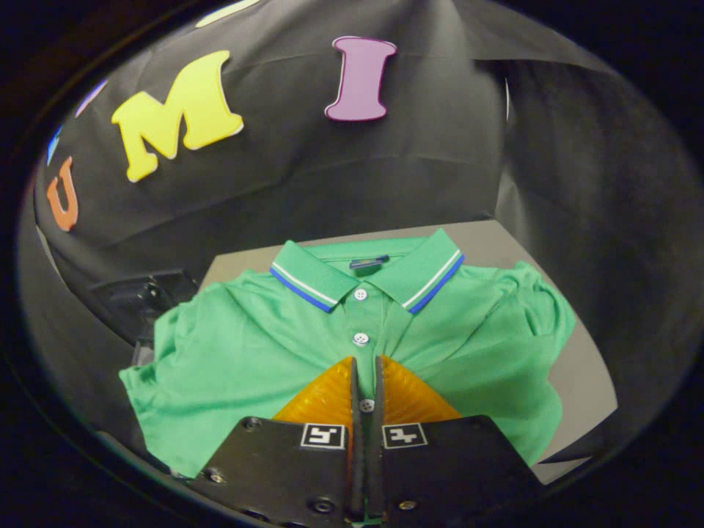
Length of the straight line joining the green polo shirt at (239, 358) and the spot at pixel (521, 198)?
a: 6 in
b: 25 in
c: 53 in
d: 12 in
b: 25 in
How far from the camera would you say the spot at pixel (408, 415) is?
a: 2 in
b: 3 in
b: 3 in
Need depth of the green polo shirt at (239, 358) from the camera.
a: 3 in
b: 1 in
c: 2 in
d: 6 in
d: 6 in
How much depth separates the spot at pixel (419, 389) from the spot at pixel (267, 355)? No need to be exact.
2 in.
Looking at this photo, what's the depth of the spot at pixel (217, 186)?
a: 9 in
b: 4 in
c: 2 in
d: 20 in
d: 20 in
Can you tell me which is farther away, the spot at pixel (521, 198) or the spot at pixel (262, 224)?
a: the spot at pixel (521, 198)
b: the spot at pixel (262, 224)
b: the spot at pixel (262, 224)
